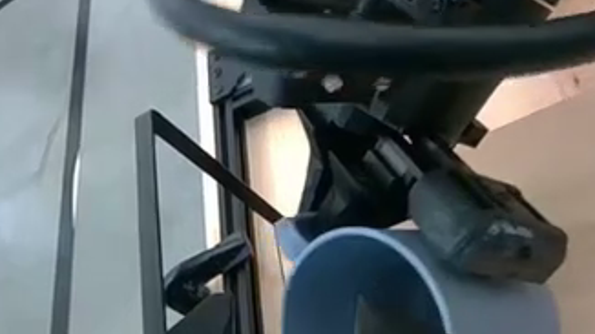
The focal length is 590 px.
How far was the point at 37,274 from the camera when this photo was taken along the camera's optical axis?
1.882 m

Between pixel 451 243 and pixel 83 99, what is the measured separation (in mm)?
2250

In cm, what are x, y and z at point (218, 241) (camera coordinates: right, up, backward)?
(-6.2, -5.8, -45.3)

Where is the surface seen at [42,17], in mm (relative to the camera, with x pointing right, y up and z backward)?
(-1186, 695, -2703)

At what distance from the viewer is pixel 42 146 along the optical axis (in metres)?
2.219

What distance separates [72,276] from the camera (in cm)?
180.2

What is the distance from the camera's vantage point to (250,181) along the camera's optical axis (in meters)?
0.482

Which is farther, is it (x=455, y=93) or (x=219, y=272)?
(x=219, y=272)

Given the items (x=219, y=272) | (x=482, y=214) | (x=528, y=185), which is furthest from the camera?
(x=219, y=272)

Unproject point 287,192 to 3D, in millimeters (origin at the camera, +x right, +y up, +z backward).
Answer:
(-9, -21, -460)

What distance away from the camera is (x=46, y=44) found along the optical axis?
257.0 centimetres

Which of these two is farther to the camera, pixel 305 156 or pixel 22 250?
pixel 22 250

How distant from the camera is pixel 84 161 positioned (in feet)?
6.728

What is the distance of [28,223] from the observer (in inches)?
80.28

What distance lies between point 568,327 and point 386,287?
10.9 centimetres

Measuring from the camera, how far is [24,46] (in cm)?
266.4

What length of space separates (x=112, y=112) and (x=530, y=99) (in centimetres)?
190.5

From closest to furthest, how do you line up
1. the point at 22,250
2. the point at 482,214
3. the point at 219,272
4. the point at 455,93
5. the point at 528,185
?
the point at 482,214 < the point at 455,93 < the point at 528,185 < the point at 219,272 < the point at 22,250

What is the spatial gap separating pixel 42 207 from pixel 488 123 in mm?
1947

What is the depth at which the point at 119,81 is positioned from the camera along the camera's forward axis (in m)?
2.175

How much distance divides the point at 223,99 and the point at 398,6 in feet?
1.012

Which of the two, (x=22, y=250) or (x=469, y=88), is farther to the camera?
(x=22, y=250)
